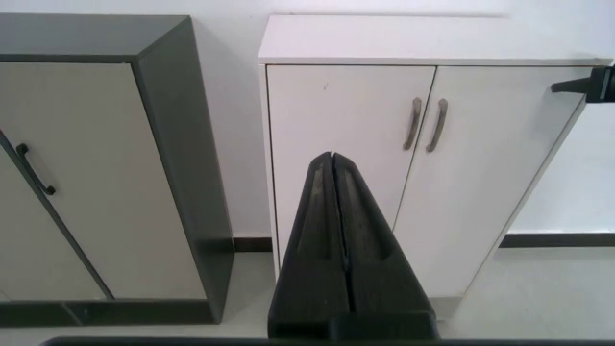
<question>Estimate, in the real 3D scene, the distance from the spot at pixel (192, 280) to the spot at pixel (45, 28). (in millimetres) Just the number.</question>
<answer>618</answer>
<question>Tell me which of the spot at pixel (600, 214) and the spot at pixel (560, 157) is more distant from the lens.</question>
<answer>spot at pixel (600, 214)</answer>
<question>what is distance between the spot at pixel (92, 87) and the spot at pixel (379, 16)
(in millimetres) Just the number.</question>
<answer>581</answer>
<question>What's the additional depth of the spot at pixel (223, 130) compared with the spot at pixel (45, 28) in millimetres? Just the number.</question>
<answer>288</answer>
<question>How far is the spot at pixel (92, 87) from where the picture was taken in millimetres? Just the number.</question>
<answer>501</answer>
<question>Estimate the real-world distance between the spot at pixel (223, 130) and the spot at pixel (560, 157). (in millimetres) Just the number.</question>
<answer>1032</answer>
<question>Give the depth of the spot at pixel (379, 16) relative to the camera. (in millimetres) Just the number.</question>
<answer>717</answer>
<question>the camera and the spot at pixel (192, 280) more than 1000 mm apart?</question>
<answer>no</answer>
